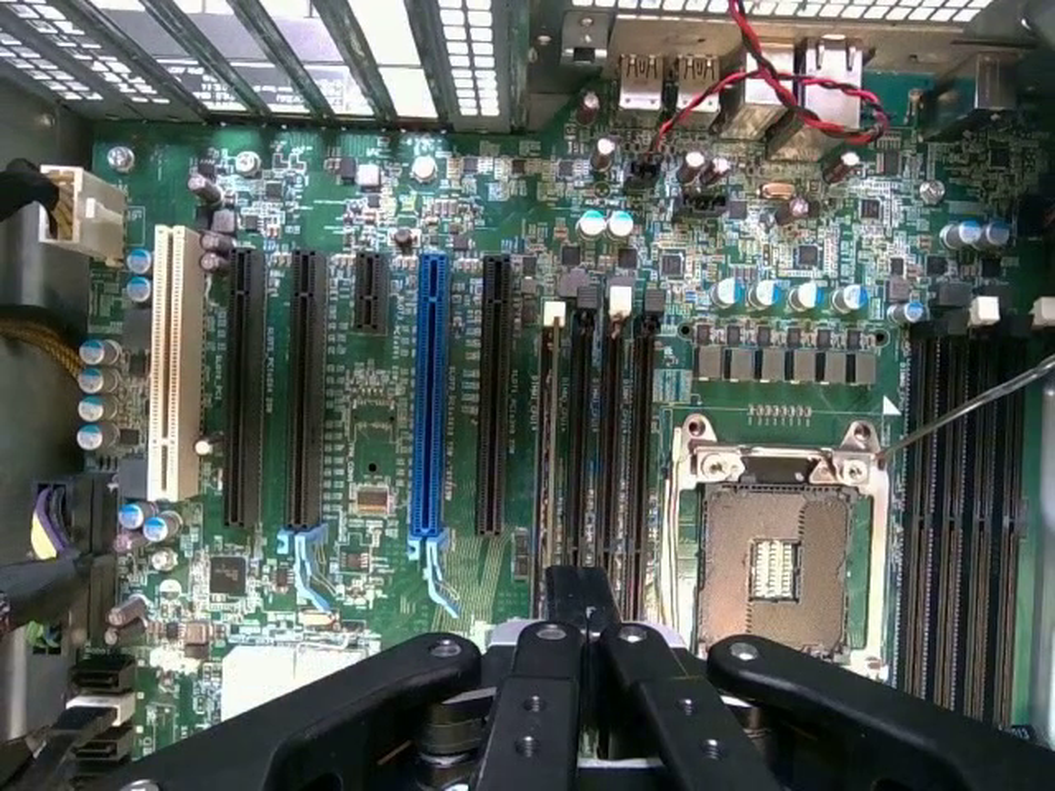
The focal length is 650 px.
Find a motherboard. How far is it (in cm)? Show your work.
Pixel: (426, 369)
Edges: (95, 430), (967, 395)
Size in the image = sqrt((967 - 95)^2 + (430 - 395)^2) = 873 px
Real size ≈ 28.6 cm
Distance from the camera = focal length * real size / size in the image = 650 * 28.6 / 873 = 21.3 cm
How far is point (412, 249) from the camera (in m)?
0.216
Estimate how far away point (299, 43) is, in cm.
16.6
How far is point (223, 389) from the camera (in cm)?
21.1
